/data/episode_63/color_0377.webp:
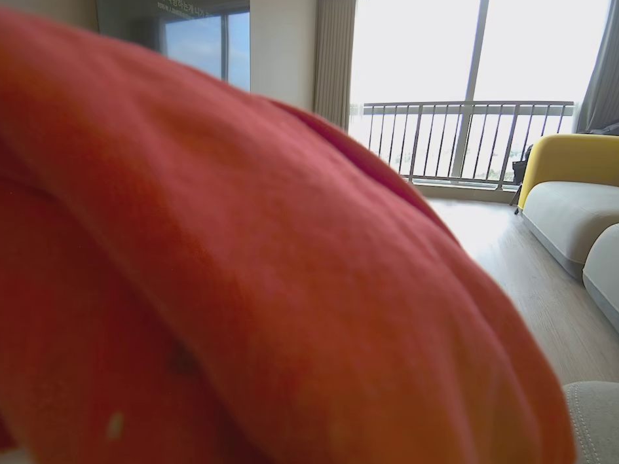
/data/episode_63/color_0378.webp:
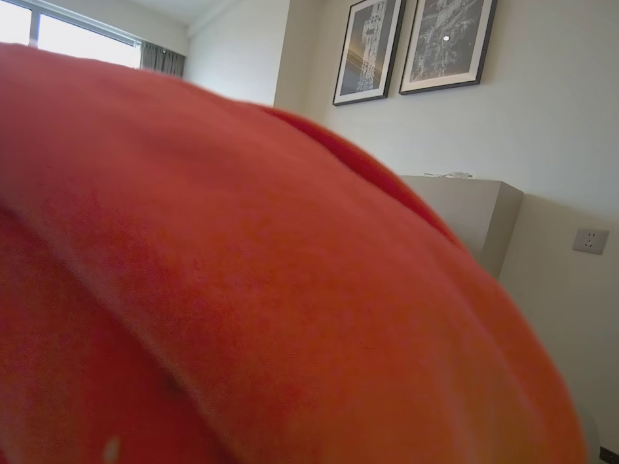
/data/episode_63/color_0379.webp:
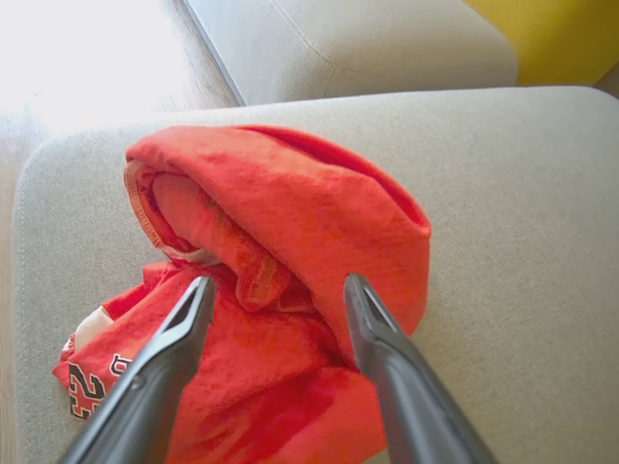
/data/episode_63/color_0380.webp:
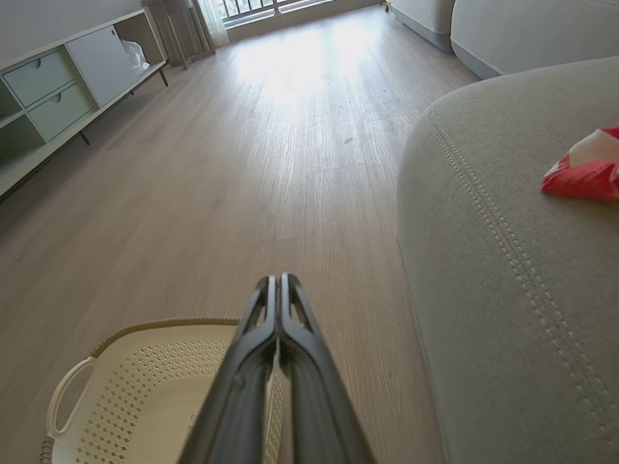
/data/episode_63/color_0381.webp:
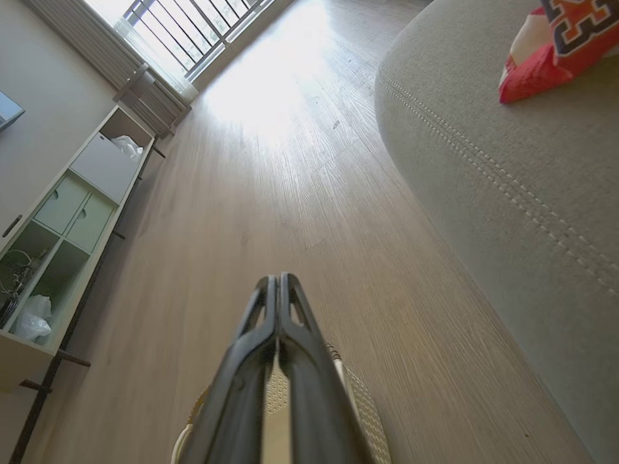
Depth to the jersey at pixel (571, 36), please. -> 0.6 feet
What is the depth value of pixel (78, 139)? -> 6.6 feet
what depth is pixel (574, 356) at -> 0.7 feet
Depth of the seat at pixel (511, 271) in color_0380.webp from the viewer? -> 0.8 feet
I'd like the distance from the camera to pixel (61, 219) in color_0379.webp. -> 0.9 feet
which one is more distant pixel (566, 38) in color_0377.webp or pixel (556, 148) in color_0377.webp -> Pixel (566, 38) in color_0377.webp
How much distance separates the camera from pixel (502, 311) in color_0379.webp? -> 1.0 feet
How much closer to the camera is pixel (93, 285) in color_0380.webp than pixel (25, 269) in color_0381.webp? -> 1.3 feet
